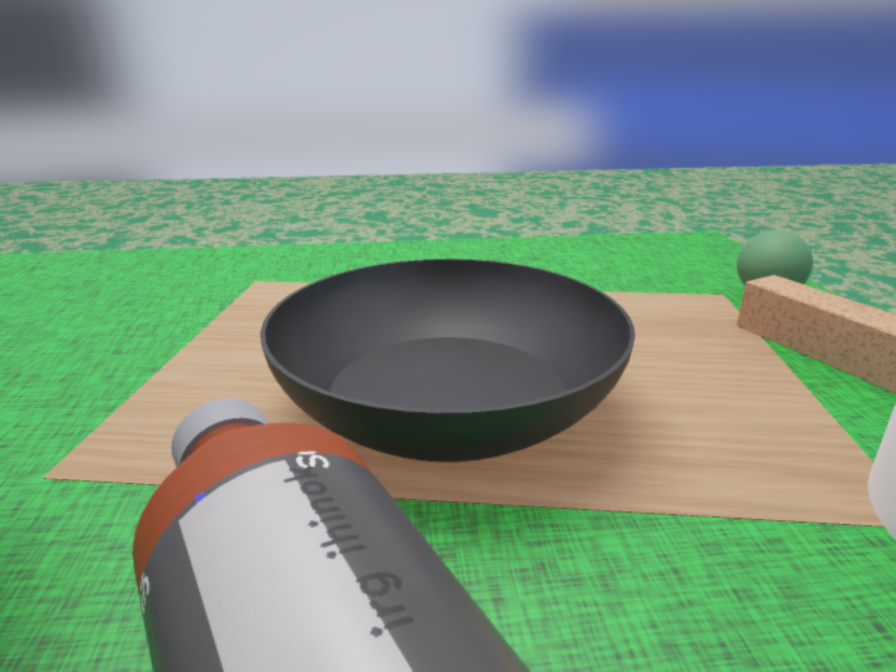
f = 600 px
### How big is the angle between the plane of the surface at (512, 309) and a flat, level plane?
53 degrees.

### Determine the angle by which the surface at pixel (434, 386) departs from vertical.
90 degrees.

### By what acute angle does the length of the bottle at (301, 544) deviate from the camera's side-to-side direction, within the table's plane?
58 degrees.

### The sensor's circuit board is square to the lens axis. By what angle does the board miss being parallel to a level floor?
65 degrees.

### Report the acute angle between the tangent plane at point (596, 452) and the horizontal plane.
0 degrees.

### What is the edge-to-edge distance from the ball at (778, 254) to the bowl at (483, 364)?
14.8 centimeters.

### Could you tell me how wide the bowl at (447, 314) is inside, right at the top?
15.0 centimeters.

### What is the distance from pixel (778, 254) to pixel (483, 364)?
20.6 centimeters.

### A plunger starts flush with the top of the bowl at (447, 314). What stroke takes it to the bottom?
3.6 centimeters.

